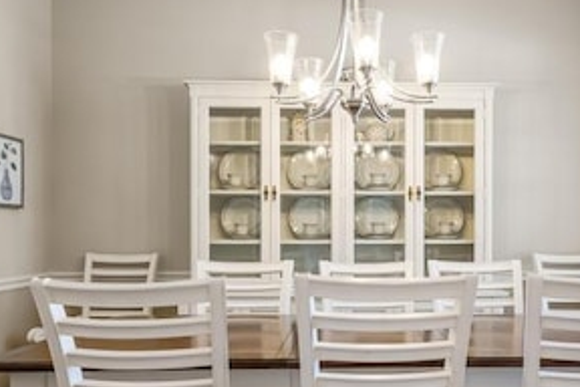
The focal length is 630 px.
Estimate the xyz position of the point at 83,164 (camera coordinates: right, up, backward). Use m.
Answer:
(-1.28, 0.17, -4.17)

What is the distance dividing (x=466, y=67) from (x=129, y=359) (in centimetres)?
317

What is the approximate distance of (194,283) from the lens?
144 centimetres

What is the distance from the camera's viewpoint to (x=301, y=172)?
12.5 feet

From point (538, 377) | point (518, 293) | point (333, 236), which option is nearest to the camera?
point (538, 377)

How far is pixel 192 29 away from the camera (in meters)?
4.17

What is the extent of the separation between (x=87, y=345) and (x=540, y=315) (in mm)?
1352

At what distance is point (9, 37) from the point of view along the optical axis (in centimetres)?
374

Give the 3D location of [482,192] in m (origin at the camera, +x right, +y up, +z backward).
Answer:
(1.15, 0.00, -3.65)

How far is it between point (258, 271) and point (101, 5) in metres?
2.23

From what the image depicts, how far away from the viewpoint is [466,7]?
159 inches

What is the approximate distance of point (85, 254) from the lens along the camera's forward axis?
4.07 meters

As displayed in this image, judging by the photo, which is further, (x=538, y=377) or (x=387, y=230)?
(x=387, y=230)

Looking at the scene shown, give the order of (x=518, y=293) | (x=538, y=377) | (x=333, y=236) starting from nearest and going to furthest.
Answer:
(x=538, y=377) → (x=518, y=293) → (x=333, y=236)

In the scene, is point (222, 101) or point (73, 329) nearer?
point (73, 329)

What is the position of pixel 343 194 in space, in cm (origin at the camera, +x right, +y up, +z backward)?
(33, -1, -370)

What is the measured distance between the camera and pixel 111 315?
363cm

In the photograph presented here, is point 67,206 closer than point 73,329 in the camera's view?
No

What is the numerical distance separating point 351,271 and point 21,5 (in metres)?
2.53

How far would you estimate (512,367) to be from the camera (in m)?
1.62

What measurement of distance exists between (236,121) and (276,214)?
61cm

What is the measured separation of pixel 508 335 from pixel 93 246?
2.91 m

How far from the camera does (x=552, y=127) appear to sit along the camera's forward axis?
3977 mm
